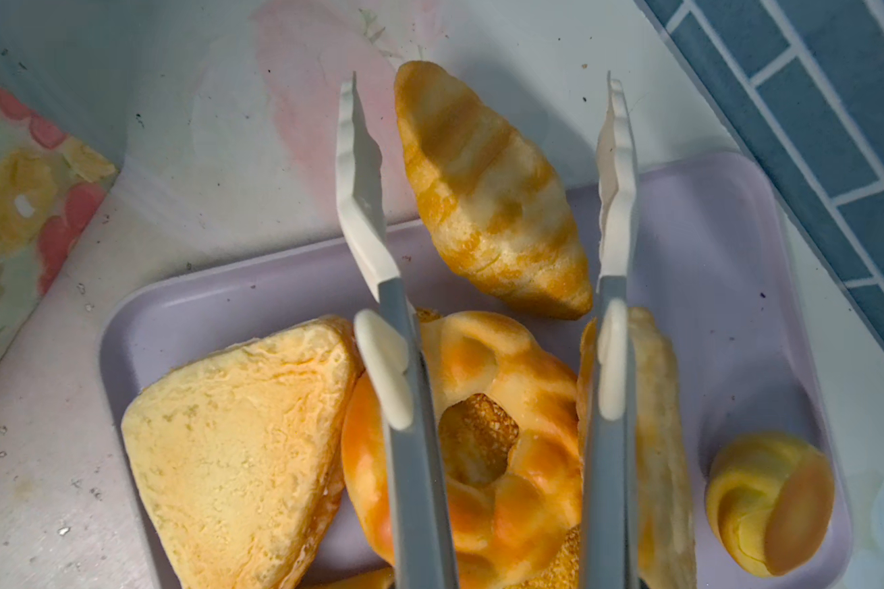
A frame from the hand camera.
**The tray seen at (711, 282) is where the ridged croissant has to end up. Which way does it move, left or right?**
right

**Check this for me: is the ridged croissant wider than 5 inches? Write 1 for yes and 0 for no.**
0

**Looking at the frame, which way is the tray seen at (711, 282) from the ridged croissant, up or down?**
down

